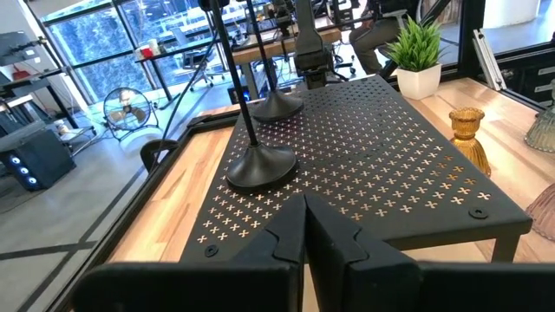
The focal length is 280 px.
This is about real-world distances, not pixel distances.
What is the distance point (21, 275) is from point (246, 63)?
238.1 cm

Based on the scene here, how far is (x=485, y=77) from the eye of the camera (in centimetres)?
71.2

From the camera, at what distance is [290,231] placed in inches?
2.87

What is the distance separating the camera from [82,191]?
3178mm

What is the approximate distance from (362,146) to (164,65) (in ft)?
19.09

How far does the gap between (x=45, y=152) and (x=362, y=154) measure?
14.791 feet

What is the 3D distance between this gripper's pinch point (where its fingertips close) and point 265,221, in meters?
0.12

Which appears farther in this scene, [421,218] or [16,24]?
[16,24]

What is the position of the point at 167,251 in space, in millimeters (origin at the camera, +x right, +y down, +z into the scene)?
(-178, 147, 445)

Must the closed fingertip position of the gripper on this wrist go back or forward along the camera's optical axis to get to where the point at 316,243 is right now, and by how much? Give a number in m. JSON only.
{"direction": "back", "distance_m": 0.026}

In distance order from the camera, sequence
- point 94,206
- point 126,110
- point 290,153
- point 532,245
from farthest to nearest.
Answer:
point 126,110 > point 94,206 > point 532,245 > point 290,153

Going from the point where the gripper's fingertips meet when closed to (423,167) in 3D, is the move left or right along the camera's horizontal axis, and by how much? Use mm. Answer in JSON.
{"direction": "right", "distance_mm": 109}

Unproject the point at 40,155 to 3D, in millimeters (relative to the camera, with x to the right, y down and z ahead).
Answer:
(-3009, -46, 3494)

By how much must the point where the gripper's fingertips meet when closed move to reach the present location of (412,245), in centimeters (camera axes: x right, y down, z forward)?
(7.6, 3.7, 7.1)

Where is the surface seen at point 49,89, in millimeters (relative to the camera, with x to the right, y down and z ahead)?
(-3960, -1200, 4788)

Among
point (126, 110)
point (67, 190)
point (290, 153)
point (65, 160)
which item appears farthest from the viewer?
point (126, 110)

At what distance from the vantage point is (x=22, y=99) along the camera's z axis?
13.462 feet

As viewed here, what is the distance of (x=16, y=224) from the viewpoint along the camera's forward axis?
2.90 m

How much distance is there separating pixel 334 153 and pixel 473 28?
2.262 ft

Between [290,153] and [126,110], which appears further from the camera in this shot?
[126,110]

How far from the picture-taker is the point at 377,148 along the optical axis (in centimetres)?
27.2

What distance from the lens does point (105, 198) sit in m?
2.92

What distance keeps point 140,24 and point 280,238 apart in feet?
19.81

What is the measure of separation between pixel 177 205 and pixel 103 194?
9.753 feet

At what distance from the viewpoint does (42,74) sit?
4689 millimetres

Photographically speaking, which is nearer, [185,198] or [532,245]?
[532,245]

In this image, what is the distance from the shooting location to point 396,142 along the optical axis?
27.3 centimetres
